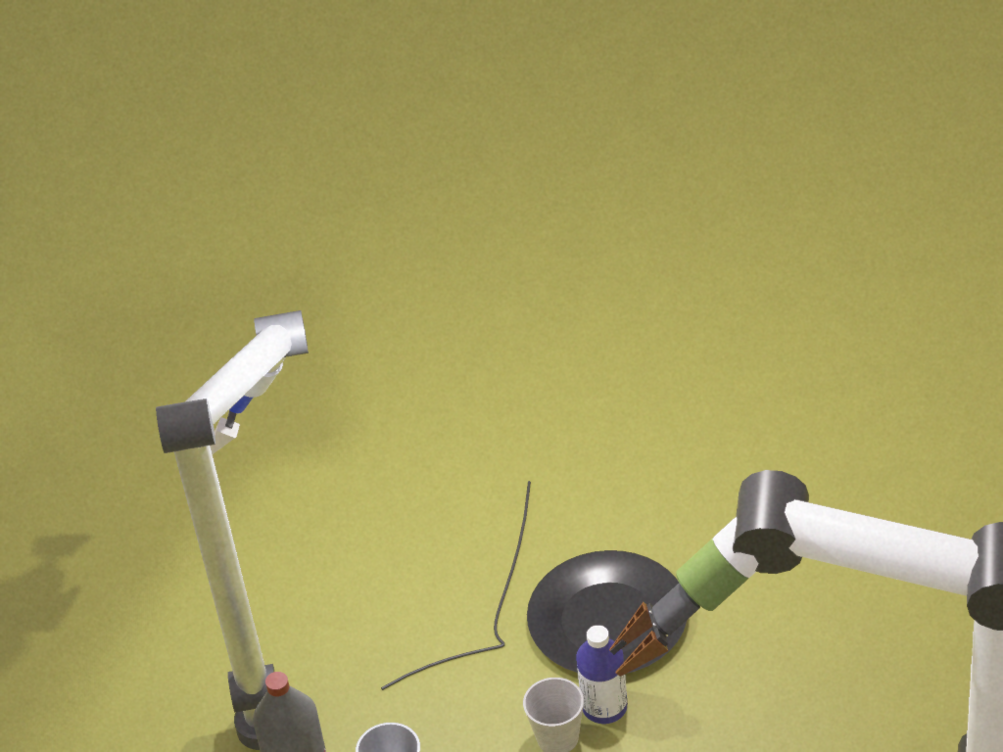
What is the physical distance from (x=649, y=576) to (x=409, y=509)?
0.406 metres

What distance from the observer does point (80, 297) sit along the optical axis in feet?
15.594

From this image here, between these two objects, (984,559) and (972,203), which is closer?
(984,559)

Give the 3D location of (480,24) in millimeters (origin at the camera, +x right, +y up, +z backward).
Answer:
(-39, 648, -5167)

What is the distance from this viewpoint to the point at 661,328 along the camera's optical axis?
4.581 metres

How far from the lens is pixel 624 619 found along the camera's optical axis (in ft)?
13.651

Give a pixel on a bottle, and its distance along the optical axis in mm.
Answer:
(601,678), 3958 mm

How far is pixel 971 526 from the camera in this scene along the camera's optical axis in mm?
4232

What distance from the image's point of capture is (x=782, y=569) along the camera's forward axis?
3.639 m

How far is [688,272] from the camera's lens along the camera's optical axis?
15.308 feet

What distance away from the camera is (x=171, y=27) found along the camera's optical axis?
206.34 inches

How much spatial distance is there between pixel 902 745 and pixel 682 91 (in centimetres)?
147.3

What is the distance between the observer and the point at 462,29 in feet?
16.935

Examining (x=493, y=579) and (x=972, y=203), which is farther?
(x=972, y=203)

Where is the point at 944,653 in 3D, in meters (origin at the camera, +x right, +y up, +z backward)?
(0.644, -0.404, -4.070)

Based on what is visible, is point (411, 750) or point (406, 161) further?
point (406, 161)

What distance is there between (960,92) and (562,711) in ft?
4.948

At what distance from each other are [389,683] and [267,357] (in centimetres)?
61.8

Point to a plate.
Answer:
(596, 601)
